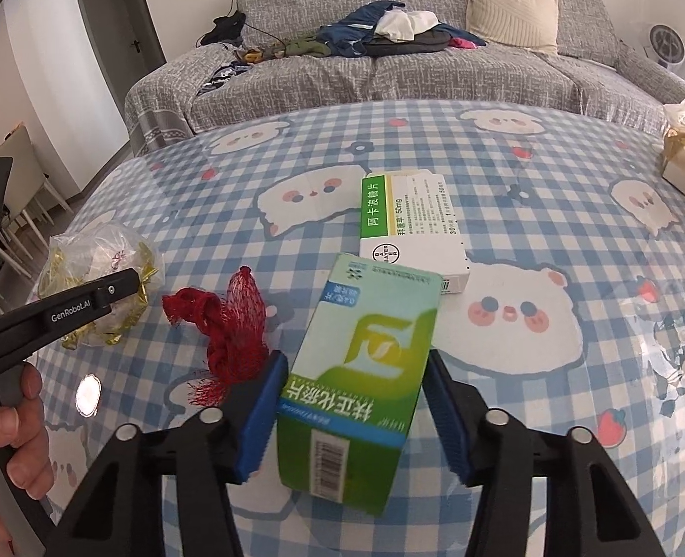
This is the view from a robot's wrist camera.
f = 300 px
Tell me the distance from the viewpoint to the point at column 439, row 536. In inches, please. Number only. Answer: 3.7
Find the distance between the point at column 292, row 113 and the camera. In inches, please. Number only. Answer: 15.3
distance from camera to the point at column 376, row 426? In inches, please. Number only. Answer: 3.6
Range to the point at column 179, row 308? In inches, please. Number only. Answer: 6.5
Figure out the depth difference between the point at column 220, row 274 and the closer point at column 407, row 509
In inches, please. Number only. Answer: 4.2
What is the distance between the camera and the point at column 484, row 475? In inches, please. Number only. Answer: 2.3
I want to know how far the point at column 292, row 113 is from the point at column 376, row 426. In inches, please. Number only. Answer: 16.6
